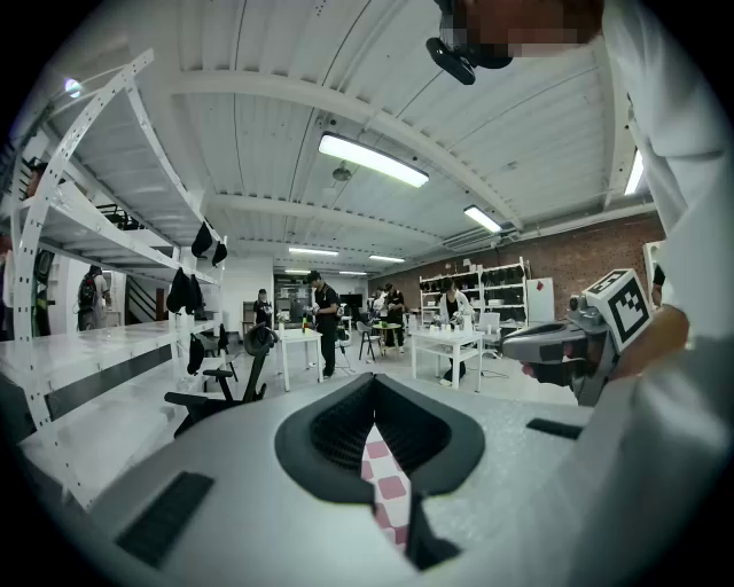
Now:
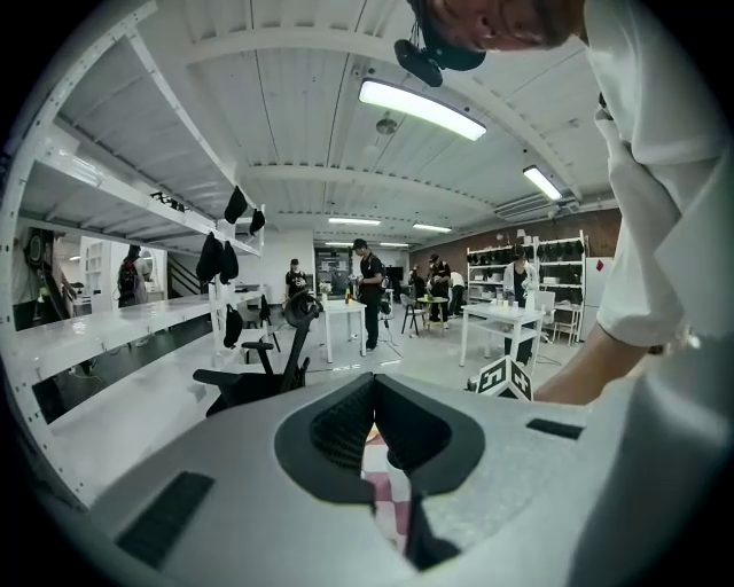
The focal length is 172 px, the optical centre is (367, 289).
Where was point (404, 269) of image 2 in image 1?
[363, 296]
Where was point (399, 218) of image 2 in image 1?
[357, 249]
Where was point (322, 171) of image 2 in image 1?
[285, 204]
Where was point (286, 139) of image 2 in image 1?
[252, 173]
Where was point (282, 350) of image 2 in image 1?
[239, 379]
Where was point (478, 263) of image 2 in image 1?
[430, 290]
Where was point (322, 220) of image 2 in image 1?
[283, 248]
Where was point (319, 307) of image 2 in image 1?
[274, 338]
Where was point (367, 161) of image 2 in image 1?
[326, 199]
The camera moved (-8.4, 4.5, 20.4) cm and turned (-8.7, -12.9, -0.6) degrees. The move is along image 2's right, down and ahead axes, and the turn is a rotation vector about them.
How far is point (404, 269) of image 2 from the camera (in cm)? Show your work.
In image 1: (363, 296)
Lens distortion: small
Without the rotation = (363, 296) rotated by (8.7, 12.9, 0.6) degrees = (402, 270)
Shift in x = 402 − 404 = -2 px, too small to triangulate
Estimated depth ≈ 510.9 cm
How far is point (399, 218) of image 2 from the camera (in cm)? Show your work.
In image 1: (357, 249)
Lens distortion: small
Without the rotation = (357, 249) rotated by (8.7, 12.9, 0.6) degrees = (397, 219)
Shift in x = 397 − 399 = -2 px, too small to triangulate
Estimated depth ≈ 458.4 cm
